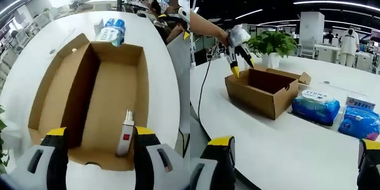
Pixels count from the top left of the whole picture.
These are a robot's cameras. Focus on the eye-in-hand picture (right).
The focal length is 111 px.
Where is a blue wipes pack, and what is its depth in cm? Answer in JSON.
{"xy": [316, 105], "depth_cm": 33.1}
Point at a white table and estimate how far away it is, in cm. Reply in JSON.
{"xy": [307, 162], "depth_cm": 21.1}
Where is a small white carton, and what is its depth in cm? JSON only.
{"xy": [360, 102], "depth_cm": 35.5}
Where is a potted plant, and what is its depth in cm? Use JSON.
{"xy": [273, 43], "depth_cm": 72.9}
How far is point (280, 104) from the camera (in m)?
0.346
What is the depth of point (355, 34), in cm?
224.5
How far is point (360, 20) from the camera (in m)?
4.533
